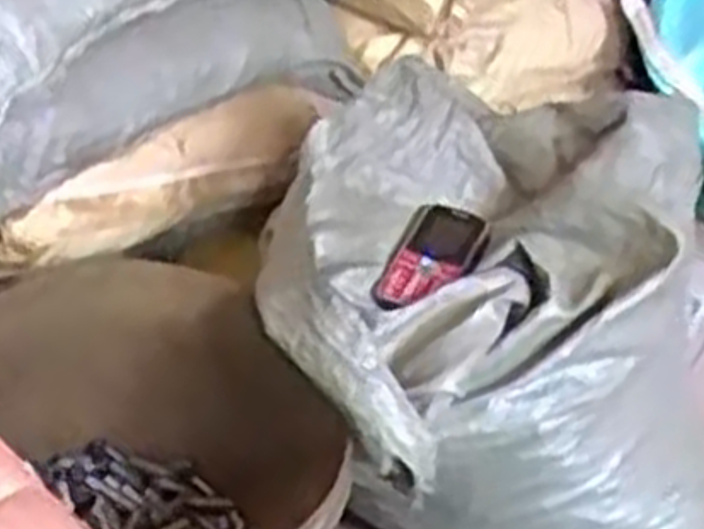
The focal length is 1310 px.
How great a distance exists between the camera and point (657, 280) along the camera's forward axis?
0.927m

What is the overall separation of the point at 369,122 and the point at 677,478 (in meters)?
0.371

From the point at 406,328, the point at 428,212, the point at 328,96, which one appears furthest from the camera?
the point at 328,96

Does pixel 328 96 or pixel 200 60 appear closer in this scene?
pixel 200 60

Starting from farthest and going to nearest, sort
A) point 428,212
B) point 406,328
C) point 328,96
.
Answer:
point 328,96
point 428,212
point 406,328

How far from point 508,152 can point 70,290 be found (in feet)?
1.147

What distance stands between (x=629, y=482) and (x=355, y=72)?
1.620 feet

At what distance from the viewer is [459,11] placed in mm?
1276

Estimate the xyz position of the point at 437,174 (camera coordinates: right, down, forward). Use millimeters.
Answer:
(67, -71, 1029)

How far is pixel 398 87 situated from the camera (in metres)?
1.028

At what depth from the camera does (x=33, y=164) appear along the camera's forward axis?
96.0 centimetres

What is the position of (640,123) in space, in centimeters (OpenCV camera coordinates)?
(21.4, -10.4, 95.9)

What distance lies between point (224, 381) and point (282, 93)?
0.375m

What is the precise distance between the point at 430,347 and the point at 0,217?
0.322 meters

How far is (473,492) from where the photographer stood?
94.7 cm

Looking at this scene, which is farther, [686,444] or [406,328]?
[686,444]

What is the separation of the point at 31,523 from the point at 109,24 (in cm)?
71.6

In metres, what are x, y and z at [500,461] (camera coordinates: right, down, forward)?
(0.106, 0.140, 0.929)

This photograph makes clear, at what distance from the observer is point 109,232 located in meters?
1.031

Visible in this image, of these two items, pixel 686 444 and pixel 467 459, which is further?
pixel 686 444

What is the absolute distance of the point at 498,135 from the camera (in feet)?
3.380

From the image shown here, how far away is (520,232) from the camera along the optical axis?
0.968 m

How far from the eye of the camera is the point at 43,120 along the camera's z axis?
0.969 meters
